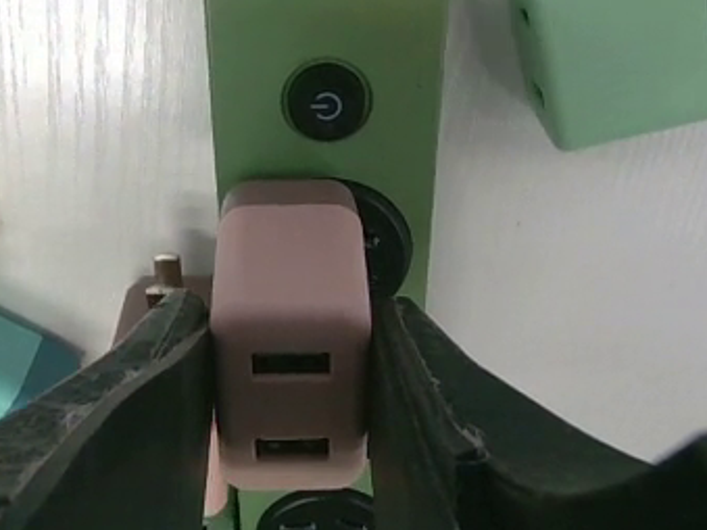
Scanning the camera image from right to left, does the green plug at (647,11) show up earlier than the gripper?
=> yes
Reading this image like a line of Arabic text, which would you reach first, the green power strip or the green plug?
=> the green plug
